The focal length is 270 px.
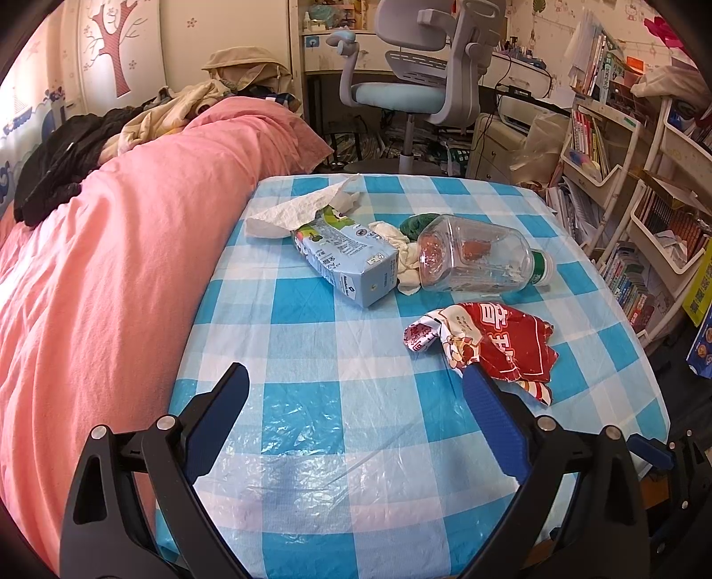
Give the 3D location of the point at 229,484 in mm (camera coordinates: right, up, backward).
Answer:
(-82, -128, -133)

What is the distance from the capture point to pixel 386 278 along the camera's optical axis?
23.1 centimetres

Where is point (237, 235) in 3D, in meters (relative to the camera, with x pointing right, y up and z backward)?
(-0.141, 0.066, -0.307)

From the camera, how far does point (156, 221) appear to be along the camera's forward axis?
259 mm

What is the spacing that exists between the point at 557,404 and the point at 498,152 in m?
1.193

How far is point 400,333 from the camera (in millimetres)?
225

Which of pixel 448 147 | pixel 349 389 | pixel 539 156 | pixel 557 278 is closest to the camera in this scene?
pixel 349 389

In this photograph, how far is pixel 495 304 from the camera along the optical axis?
0.216 meters

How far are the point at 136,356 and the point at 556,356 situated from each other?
1.166 ft

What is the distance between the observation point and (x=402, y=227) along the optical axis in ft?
0.995

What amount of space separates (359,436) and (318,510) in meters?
0.059

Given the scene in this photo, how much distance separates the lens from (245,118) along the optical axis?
1.755 ft

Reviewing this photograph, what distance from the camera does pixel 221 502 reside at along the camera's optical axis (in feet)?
0.402

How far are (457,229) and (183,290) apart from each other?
0.250 m

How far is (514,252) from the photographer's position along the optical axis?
0.211 meters

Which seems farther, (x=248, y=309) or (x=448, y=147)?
(x=448, y=147)

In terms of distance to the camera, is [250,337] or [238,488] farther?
[250,337]
